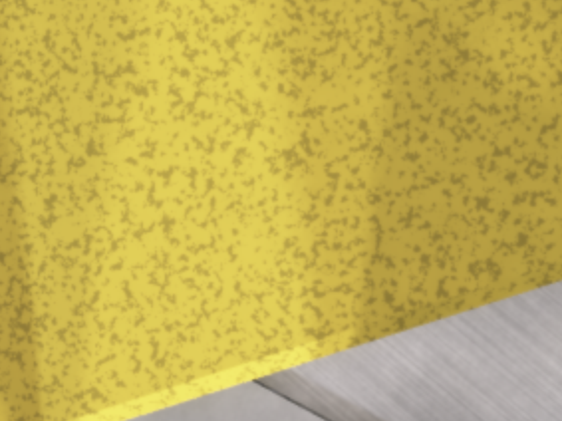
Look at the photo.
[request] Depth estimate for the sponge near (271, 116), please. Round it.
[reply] 5 inches
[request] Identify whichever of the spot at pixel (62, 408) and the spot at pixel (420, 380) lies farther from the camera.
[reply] The spot at pixel (420, 380)
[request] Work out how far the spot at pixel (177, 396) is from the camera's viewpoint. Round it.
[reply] 5 inches
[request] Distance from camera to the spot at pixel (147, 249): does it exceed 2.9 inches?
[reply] Yes
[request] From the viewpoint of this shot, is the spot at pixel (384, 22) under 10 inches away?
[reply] Yes
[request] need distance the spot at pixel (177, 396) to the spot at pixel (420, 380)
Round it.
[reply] 2 inches
